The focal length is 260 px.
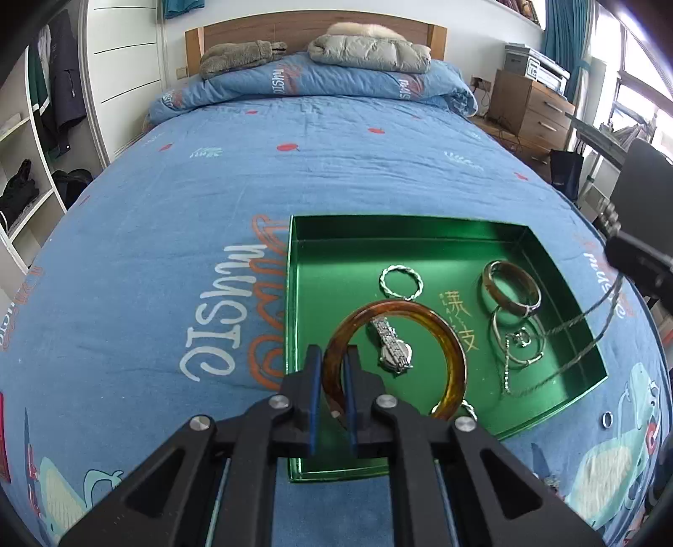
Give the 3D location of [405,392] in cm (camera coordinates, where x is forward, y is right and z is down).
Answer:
(17.0, 5.2, 7.9)

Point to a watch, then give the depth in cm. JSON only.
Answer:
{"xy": [393, 347], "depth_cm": 18.0}

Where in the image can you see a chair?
(643, 177)

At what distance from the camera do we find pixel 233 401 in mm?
162

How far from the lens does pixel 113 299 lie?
0.697ft

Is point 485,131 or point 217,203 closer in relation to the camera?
point 217,203

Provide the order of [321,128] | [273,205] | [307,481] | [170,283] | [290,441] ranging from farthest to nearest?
[321,128], [273,205], [170,283], [307,481], [290,441]

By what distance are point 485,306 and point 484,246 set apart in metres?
0.09

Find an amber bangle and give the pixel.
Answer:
(446,337)

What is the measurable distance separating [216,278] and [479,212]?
0.37 m

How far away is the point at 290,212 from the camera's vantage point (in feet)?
0.99

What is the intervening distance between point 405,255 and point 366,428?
0.685 feet

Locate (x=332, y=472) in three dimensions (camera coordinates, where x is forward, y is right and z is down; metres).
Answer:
(0.132, 0.000, 0.120)

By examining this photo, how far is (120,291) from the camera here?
21.9 cm

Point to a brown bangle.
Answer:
[511, 288]

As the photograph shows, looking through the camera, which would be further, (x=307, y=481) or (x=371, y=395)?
(x=307, y=481)

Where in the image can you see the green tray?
(294, 269)

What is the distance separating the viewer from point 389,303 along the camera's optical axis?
128mm

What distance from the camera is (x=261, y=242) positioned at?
26.5cm

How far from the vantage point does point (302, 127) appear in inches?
21.75

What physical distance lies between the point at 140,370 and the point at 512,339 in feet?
1.10

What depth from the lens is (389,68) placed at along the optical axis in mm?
809

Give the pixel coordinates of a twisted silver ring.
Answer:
(400, 281)
